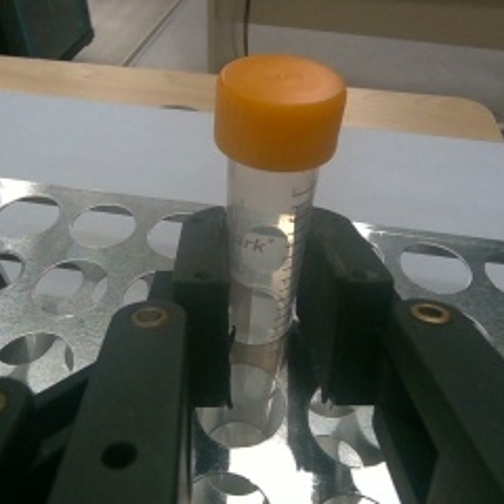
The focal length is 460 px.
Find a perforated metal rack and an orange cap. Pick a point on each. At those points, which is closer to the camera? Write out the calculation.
Perforated metal rack: at (1, 311), depth: about 11.0 cm
Orange cap: at (282, 91), depth: about 6.4 cm
Depths: 6.4 < 11.0
Answer: orange cap
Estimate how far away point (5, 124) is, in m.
0.304
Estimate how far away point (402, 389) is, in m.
0.070
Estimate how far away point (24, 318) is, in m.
0.109
